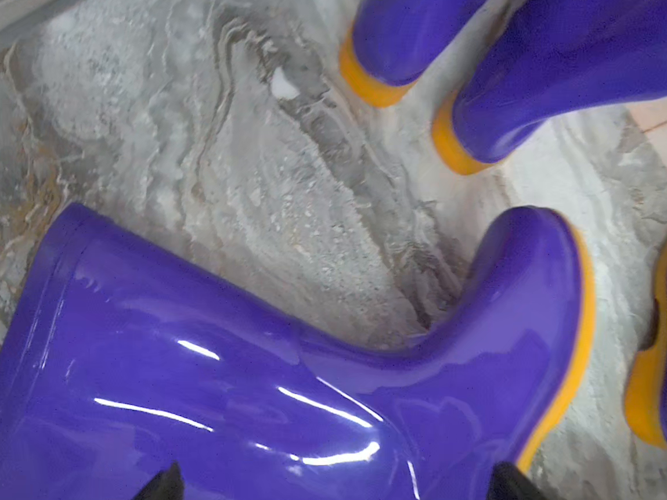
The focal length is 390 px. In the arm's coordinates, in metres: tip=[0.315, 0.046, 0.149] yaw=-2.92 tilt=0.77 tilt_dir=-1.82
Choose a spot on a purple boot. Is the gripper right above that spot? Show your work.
Purple boot: pixel (211, 386)
Where the gripper would land: (252, 414)
Offset right in the image ≈ -0.019 m
Offset up in the image ≈ 0.013 m
Image right, in the arm's axes = (cos(yaw), sin(yaw)) = (cos(-2.92), sin(-2.92)) = (-0.976, -0.220)
Image up, in the arm's axes = (-sin(yaw), cos(yaw)) = (0.220, -0.976)
Move = offset right × image right + offset up × image up = -0.019 × (-0.976, -0.220) + 0.013 × (0.220, -0.976) = (0.021, -0.009) m
Goal = tip + move = (0.315, 0.046) + (0.021, -0.009) = (0.336, 0.037) m
Distance to move = √(0.021² + (-0.009)²) = 0.023 m
Lined up (within 0.02 m)? 0.023 ≥ 0.02, so no
